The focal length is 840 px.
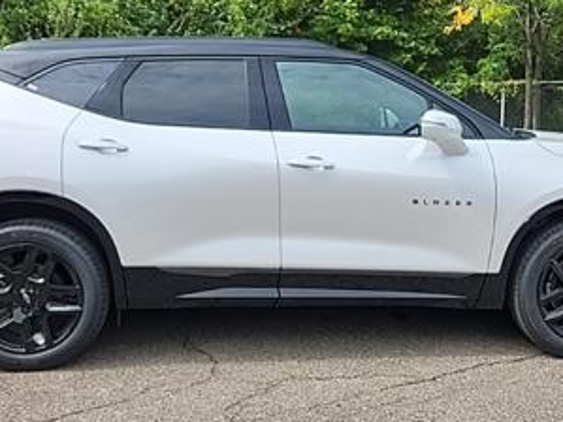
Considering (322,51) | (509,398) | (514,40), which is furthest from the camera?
(514,40)

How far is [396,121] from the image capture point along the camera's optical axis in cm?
441

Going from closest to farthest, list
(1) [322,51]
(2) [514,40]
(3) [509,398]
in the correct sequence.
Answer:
(3) [509,398] < (1) [322,51] < (2) [514,40]

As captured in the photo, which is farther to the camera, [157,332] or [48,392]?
[157,332]

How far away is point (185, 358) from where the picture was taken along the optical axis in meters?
4.40

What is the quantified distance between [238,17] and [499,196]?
1250 centimetres

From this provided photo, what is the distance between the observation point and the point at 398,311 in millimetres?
5297

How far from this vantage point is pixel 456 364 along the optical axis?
427cm

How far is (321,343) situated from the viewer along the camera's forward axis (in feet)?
15.2

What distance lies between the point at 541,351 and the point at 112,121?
2.55 meters

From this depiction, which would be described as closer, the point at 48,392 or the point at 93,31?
the point at 48,392

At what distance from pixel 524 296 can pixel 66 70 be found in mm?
2650

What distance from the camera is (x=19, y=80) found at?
433 cm

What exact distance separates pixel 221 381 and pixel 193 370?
0.24m

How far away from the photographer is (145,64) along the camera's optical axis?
4.40 m

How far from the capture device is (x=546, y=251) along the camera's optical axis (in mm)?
4343

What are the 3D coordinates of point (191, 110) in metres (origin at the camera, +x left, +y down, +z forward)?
(0.46, -0.52, 4.33)

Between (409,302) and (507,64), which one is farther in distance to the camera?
(507,64)

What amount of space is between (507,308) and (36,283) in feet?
8.19

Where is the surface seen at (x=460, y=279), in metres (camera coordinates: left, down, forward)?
(-0.93, 0.36, 4.36)

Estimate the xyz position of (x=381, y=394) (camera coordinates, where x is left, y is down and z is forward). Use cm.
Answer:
(-46, 84, 385)

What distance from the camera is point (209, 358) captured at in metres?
4.40

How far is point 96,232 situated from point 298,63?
1.36m
